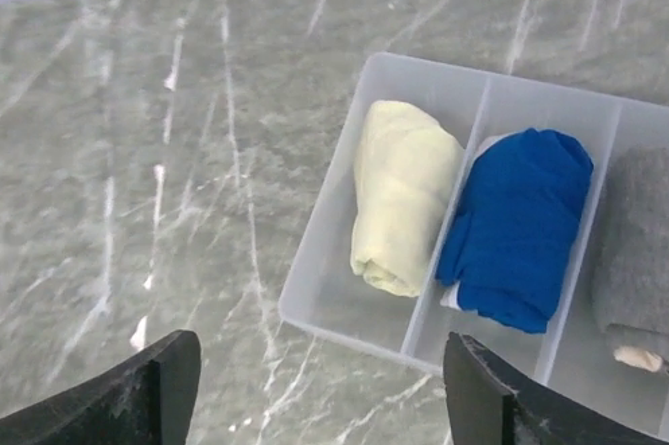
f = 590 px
Q: How far the fingers are from the cloth located at (407, 162)? Round it.
A: about 0.21m
